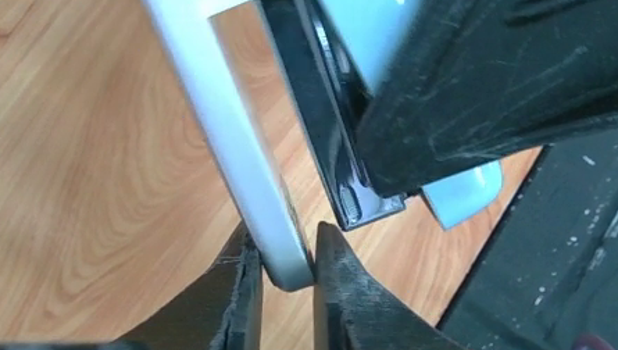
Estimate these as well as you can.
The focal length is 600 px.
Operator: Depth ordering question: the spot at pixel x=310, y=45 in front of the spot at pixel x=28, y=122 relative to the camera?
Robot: Yes.
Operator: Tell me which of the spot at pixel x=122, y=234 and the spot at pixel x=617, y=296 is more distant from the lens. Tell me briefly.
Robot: The farther one is the spot at pixel x=617, y=296.
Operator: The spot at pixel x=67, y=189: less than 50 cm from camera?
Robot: Yes.
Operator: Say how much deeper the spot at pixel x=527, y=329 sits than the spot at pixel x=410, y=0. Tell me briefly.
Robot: My estimate is 24.3 cm.
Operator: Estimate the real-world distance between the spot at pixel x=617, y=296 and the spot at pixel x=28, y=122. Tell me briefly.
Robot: I'd say 33.9 cm.
